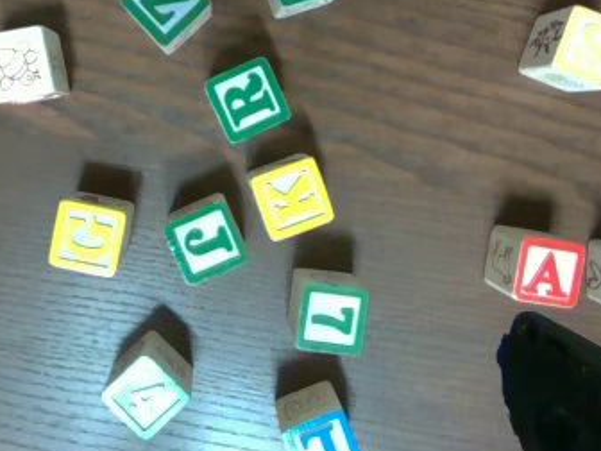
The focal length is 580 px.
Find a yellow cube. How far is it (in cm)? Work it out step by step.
Position in the image: (287, 183)
Endpoints: (279, 161), (304, 232)
Span in pixels = √((304 − 279)² + (232 − 161)²) = 75 px
True span ≈ 3.3 cm
Distance = focal length × true span ÷ span in pixels = 580 × 3.3 ÷ 75 = 25.5 cm
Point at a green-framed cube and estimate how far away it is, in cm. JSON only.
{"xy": [167, 4], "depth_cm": 25.2}
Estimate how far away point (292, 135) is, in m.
0.285
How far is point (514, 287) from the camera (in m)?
0.259
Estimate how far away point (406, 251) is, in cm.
28.8
